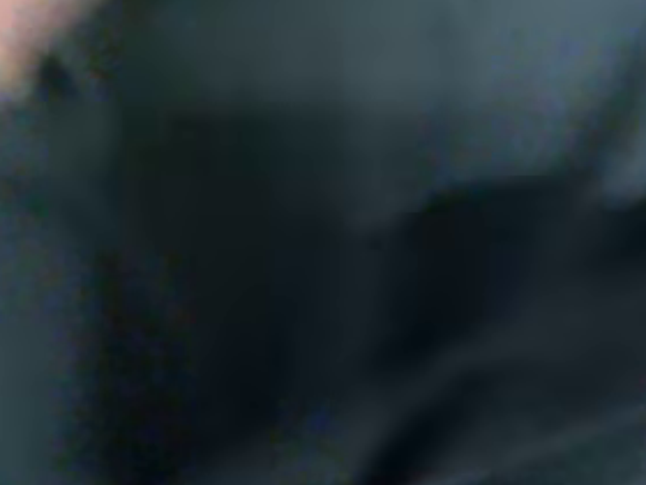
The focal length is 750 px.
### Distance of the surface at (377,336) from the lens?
14.2 cm

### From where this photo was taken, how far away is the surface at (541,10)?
13.9 cm

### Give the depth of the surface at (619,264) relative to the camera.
13.3 cm

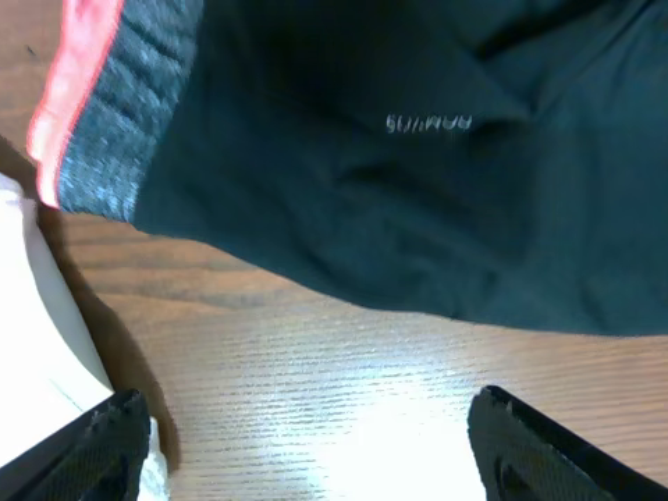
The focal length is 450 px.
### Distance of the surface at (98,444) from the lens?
7.3 cm

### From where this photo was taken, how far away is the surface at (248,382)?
23.8 cm

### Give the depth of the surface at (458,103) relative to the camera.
22.2 cm

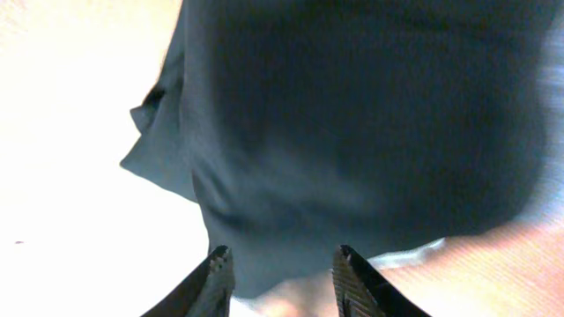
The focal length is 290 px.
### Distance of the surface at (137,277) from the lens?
27.5 cm

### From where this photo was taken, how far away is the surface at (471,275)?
30.8 cm

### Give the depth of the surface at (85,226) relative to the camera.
25.4 cm

